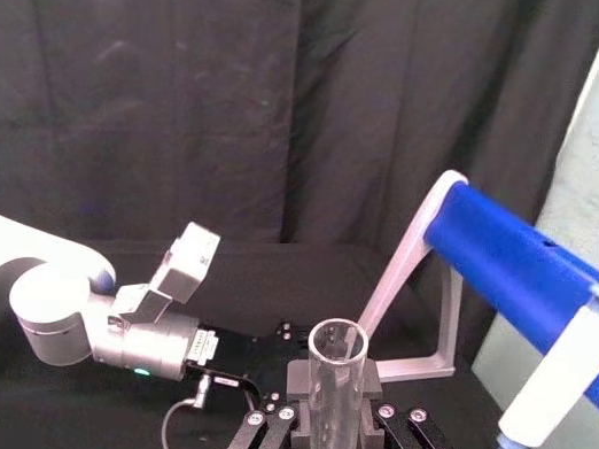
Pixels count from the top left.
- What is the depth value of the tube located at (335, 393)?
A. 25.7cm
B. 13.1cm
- B. 13.1cm
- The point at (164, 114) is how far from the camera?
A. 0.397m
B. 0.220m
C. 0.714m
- C. 0.714m
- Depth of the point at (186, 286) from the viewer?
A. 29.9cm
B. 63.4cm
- A. 29.9cm
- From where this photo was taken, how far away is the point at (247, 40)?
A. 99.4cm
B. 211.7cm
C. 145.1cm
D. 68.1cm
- D. 68.1cm
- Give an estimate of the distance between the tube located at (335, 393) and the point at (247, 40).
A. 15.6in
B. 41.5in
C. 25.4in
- C. 25.4in
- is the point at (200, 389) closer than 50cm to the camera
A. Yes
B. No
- A. Yes
